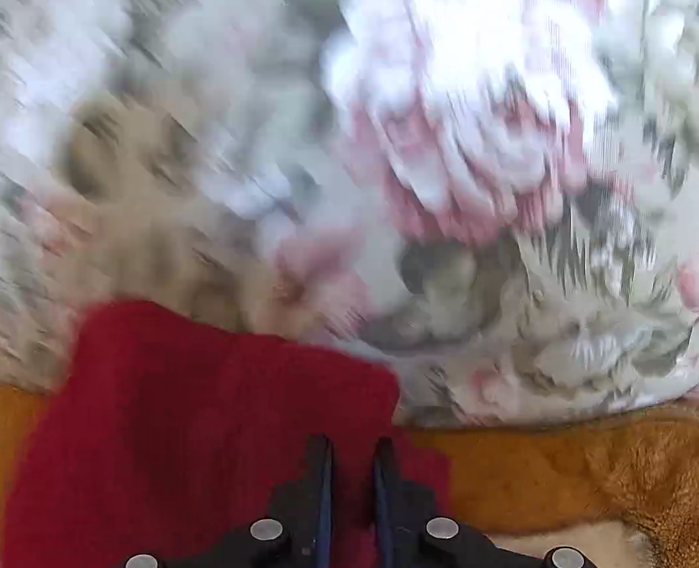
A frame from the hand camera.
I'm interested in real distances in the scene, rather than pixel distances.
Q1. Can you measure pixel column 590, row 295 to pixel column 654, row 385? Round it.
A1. Roughly 7 centimetres in a straight line.

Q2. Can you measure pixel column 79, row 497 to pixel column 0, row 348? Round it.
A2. Roughly 22 centimetres in a straight line.

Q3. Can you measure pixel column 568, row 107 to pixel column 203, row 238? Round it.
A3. Roughly 17 centimetres in a straight line.

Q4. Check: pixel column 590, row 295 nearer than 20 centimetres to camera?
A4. Yep.

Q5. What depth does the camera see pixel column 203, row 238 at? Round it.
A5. 18 centimetres from the camera.

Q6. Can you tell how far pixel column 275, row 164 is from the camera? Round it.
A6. Somewhere near 17 centimetres.

